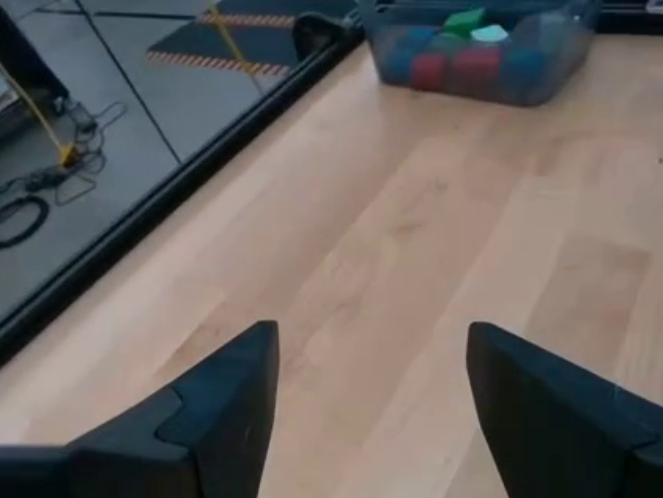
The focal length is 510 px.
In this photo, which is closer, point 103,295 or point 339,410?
point 339,410

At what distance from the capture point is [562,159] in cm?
38.5

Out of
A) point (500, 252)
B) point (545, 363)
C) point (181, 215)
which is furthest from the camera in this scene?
point (181, 215)

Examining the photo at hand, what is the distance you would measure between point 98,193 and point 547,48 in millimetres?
2124

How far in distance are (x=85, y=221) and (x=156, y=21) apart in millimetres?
2278

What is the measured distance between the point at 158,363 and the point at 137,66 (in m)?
3.232

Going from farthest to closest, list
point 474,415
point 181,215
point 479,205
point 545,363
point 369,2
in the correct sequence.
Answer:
point 369,2, point 181,215, point 479,205, point 474,415, point 545,363

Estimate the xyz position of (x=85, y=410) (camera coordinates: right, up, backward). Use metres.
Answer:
(-0.153, -0.100, -0.310)

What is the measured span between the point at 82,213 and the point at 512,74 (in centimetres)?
203.8

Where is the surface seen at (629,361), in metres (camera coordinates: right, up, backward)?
(0.154, -0.058, -0.262)

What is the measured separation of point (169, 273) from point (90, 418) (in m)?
0.119

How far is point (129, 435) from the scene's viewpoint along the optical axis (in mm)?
60

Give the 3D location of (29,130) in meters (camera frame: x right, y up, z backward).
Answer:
(-1.672, 0.656, -2.798)

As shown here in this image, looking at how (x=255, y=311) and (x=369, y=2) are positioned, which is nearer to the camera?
(x=255, y=311)

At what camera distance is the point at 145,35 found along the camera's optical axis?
3536mm

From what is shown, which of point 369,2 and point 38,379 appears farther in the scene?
point 369,2

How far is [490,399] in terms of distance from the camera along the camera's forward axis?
9.3cm

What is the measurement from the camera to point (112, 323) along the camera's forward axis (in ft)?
1.183

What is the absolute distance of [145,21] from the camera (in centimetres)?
376.5

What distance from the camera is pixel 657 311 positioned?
0.279 metres

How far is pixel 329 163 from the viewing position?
44.6 cm

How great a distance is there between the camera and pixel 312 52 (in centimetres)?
62.0

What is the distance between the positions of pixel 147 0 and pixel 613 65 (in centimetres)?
442.2
